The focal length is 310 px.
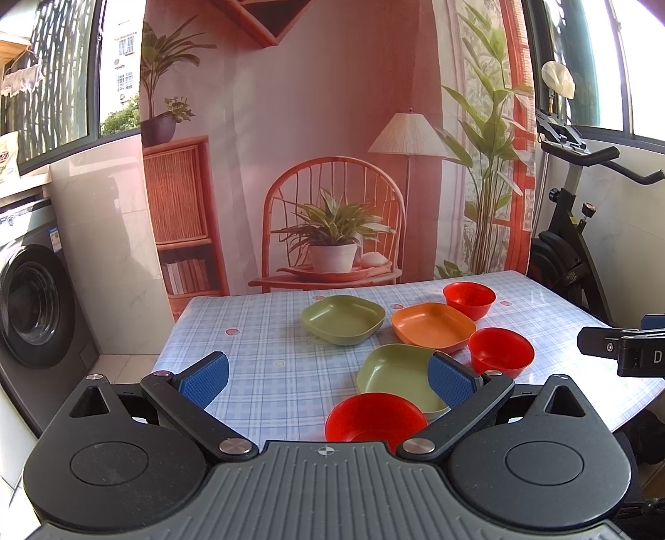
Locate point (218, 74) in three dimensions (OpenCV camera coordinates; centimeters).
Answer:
(-26.5, -50.2, 60.4)

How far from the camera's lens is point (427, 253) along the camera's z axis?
34.82 inches

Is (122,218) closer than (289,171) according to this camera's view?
No

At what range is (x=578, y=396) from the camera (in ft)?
0.22

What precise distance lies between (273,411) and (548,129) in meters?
1.07

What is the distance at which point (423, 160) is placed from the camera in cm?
76.2

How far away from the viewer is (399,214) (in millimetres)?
821

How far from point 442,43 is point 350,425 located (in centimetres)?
90.5

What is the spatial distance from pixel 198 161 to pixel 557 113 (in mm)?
1527

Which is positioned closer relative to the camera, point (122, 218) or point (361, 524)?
point (361, 524)

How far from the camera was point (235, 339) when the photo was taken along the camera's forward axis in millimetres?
546

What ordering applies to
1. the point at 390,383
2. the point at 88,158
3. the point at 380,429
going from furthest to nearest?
the point at 88,158 → the point at 390,383 → the point at 380,429

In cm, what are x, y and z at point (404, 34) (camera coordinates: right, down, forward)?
(20.1, -63.8, 60.3)

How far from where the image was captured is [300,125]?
68.9 centimetres

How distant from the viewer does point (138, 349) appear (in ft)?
3.97

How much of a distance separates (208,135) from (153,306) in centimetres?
77.8

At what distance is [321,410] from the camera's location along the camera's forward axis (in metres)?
0.39

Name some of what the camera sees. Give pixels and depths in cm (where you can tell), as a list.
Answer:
- printed backdrop (333, 166): 74.4 cm
- checked table (258, 332): 56.6 cm
- washing machine (29, 303)
